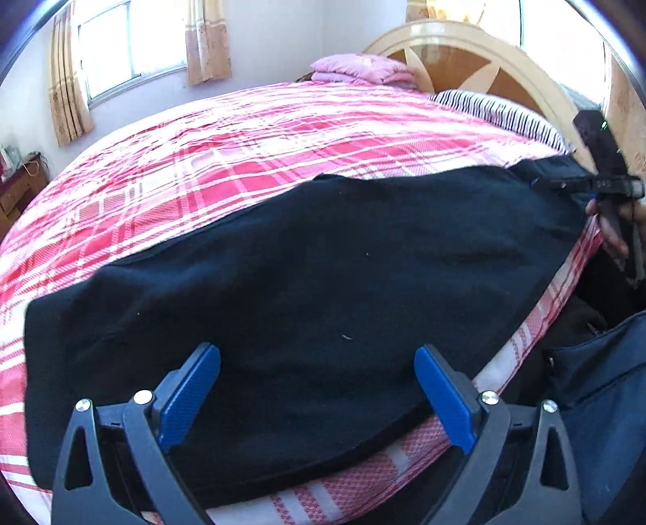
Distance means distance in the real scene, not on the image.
The segment joining the spot at x=321, y=273 and the spot at x=135, y=151 has a length of 512 mm.
Between the spot at x=283, y=416 and the spot at x=381, y=150, the one lying at greater depth is the spot at x=381, y=150.
Between the spot at x=431, y=256 and the spot at x=135, y=151, the more distant from the lens is the spot at x=135, y=151.
The distance from the camera to the spot at x=407, y=93 is 826 mm.
Relative to the camera, the spot at x=321, y=273 sits at a depth of 135 mm.
